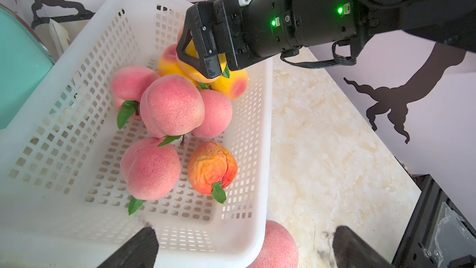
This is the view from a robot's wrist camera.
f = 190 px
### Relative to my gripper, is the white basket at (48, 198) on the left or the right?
Left.

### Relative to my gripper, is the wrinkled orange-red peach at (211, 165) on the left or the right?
Left.

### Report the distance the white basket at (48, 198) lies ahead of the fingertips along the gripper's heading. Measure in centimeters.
8.9 cm.

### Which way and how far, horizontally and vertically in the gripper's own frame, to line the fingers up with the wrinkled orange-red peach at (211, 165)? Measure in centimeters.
Left by 4.2 cm and down by 6.7 cm.

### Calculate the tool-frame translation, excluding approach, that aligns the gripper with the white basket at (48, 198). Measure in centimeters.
Left by 20.7 cm and down by 6.4 cm.

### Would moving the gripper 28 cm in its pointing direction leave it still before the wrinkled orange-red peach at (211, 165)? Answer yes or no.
No.

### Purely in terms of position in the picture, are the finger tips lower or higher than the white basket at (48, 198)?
Lower.

